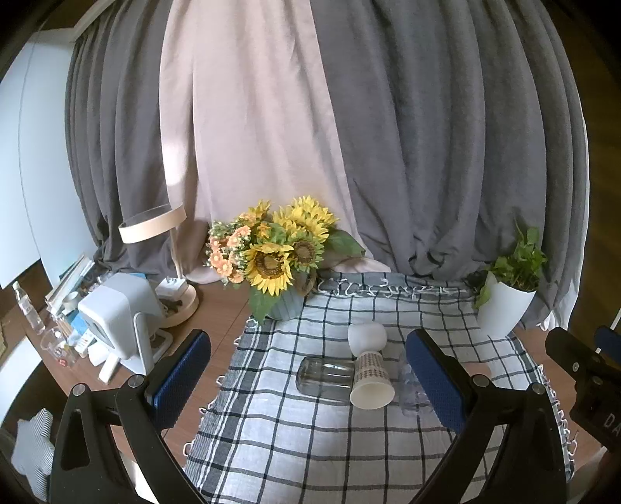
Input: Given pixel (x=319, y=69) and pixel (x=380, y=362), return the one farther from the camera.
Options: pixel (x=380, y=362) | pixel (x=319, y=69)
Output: pixel (x=319, y=69)
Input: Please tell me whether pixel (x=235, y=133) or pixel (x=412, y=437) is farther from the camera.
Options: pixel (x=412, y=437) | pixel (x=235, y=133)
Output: pixel (x=235, y=133)
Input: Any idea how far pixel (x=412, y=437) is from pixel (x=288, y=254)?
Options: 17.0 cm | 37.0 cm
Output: 37.0 cm
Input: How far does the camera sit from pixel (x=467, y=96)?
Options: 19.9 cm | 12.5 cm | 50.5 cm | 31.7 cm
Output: 31.7 cm
